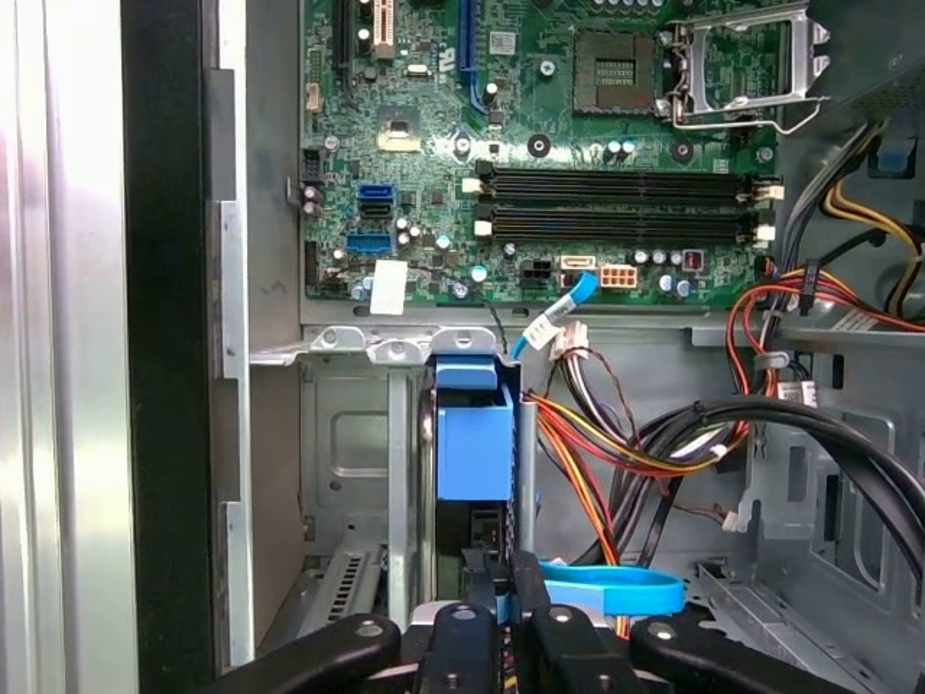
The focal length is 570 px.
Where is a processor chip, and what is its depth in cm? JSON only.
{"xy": [614, 64], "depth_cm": 29.0}
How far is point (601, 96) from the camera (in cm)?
29.0
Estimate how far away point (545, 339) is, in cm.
24.2
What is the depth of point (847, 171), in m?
0.280
